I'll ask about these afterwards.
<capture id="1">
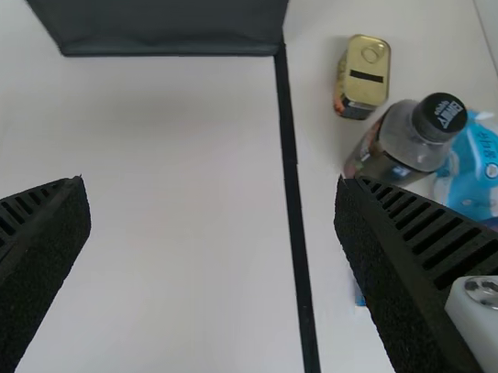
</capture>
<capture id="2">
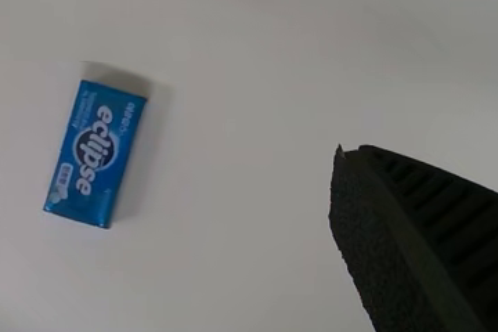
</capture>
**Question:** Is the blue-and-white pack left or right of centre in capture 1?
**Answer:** Right.

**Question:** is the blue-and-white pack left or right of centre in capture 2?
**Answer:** Left.

